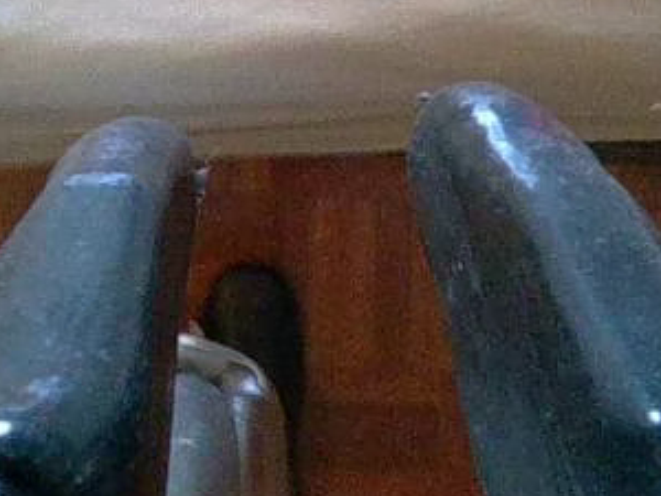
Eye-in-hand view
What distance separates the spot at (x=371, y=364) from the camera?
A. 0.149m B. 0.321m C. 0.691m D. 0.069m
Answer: C. 0.691m
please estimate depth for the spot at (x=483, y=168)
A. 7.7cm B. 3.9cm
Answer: A. 7.7cm
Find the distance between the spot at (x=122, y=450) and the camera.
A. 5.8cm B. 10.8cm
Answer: A. 5.8cm
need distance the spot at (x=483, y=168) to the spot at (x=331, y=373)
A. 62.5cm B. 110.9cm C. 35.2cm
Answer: A. 62.5cm
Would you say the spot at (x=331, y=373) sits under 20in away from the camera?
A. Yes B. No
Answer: B. No
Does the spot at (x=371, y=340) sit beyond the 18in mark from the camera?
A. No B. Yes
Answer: B. Yes
